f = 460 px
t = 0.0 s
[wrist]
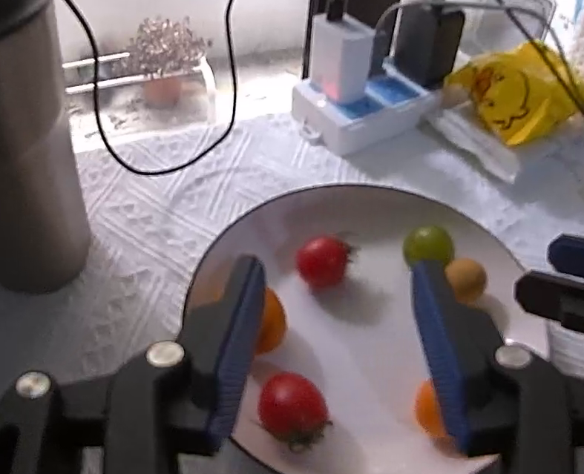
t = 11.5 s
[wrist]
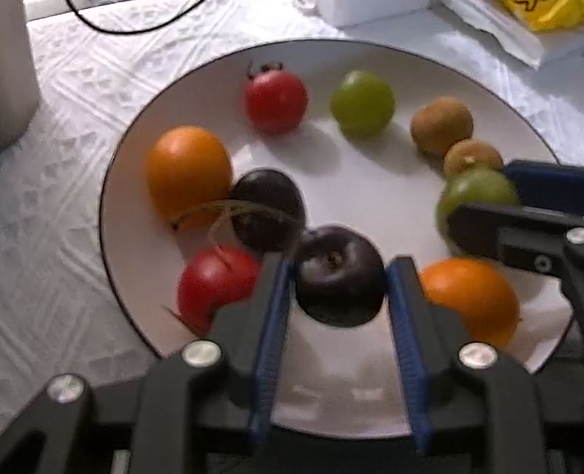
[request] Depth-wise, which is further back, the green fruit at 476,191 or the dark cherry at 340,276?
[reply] The green fruit.
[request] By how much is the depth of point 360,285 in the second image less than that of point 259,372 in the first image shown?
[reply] 3.8 inches.
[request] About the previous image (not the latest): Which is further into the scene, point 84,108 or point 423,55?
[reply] Point 84,108.
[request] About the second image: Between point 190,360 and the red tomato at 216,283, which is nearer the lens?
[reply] Point 190,360.
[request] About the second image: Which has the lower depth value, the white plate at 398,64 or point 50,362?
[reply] Point 50,362.
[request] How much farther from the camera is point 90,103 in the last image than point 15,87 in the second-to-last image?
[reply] 2.5 inches.
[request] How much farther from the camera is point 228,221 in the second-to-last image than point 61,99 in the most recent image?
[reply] 2.8 inches.
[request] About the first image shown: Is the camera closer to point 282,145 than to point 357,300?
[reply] Nope.
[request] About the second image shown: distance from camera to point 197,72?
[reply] Roughly 7.3 inches.
